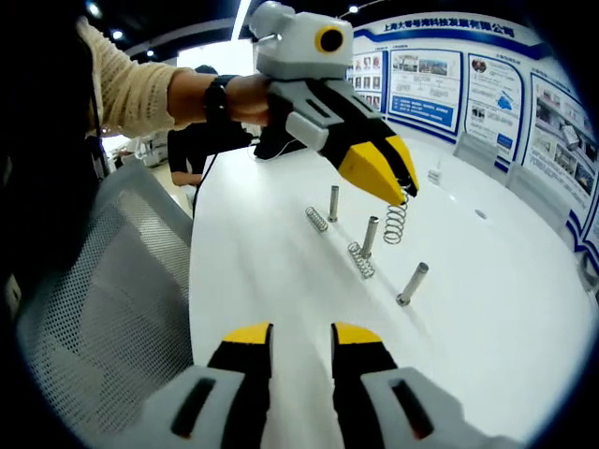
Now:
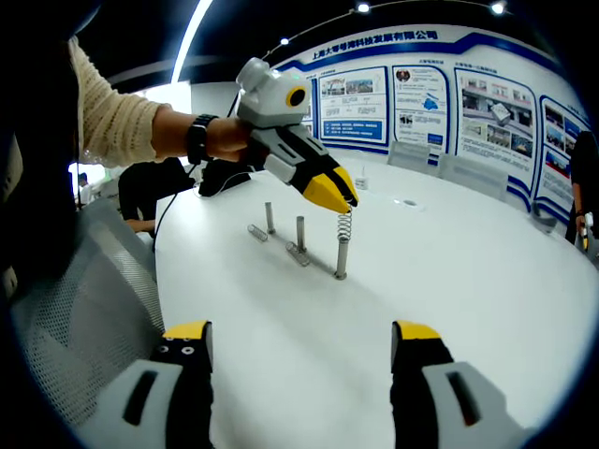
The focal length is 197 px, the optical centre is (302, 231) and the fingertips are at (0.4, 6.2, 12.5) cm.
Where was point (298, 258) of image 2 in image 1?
[360, 265]
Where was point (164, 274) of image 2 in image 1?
[200, 249]
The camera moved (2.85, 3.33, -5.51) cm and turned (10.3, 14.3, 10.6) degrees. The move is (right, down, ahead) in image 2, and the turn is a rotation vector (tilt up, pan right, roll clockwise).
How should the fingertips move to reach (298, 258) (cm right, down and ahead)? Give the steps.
Same point in image 1: (360, 265)
Lens distortion: small
With the camera's turn undone = (360, 265) rotated by (-10.3, -14.3, -10.6) degrees = (319, 294)
Parallax in y = 294 - 258 = 36 px
Pixels from centre = 294 - 231 = 63 px
Depth = (focal length * move down - pixels from centre * move ahead) / parallax = (197 * 3.33 - 63 * (-5.51)) / 36 = (656.01 - (-347.13)) / 36 = 1003.14 / 36 = 27.9 cm
Right of the camera = (x - centre x) * depth / focal length = (298 - 302) * 27.9 / 197 = -0.6 cm
Down from the camera = (y - centre y) * depth / focal length = (258 - 231) * 27.9 / 197 = 3.8 cm
Offset = (right, down, depth) - fingertips = (-0.6, 3.8, 27.9) - (0.4, 6.2, 12.5) = (-1.0, -2.4, 15.4) cm
Is that point where the fingertips would close? no
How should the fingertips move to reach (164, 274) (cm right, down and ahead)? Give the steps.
Same point in image 1: (200, 249)
Lens distortion: too large to triangulate
Estimated depth ≈ 25.2 cm
Right of the camera ≈ -22.0 cm
Down from the camera ≈ 6.9 cm
Offset = (right, down, depth) - fingertips = (-22.0, 6.9, 25.2) - (0.4, 6.2, 12.5) = (-22.4, 0.7, 12.7) cm
Is that point where the fingertips would close? no
